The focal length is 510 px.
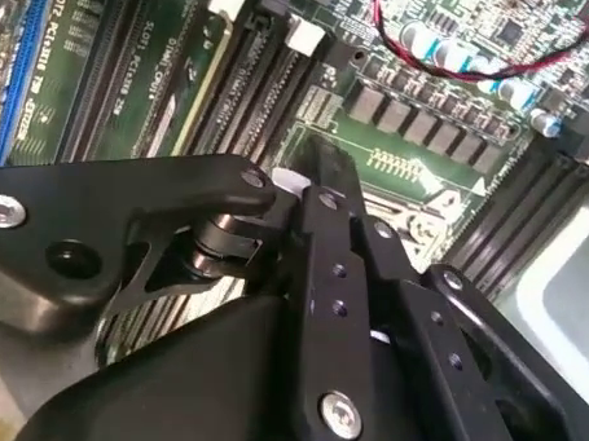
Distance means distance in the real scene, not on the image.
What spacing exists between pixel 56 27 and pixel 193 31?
0.033 meters

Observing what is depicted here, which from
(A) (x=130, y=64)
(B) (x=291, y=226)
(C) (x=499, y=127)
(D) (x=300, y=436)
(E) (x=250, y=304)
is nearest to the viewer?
(D) (x=300, y=436)

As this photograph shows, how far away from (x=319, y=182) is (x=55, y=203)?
67mm

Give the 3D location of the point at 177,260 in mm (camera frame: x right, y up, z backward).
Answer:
(-24, -8, -105)

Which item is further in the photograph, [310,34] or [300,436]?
[310,34]

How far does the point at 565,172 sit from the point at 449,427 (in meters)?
0.148

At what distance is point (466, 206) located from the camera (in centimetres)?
19.3

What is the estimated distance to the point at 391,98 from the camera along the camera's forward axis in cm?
15.2

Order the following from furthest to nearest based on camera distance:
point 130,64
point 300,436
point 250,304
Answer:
point 130,64 → point 250,304 → point 300,436

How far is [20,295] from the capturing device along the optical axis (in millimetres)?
63

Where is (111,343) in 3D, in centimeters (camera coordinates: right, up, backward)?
(-6.3, -4.2, -18.0)

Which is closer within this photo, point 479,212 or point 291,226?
point 291,226

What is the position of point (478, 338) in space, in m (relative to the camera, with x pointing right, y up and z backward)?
(0.037, -0.024, -0.105)

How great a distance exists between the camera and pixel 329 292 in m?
0.085

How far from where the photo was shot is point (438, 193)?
0.608ft

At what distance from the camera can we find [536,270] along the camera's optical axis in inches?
8.76

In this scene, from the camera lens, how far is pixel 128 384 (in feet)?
0.207

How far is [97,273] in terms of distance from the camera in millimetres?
70

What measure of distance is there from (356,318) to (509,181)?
13.0cm

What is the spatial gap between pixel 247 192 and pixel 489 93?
0.103m

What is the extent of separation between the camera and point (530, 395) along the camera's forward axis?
95mm

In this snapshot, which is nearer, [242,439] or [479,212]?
[242,439]

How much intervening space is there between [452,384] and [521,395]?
1.11 inches
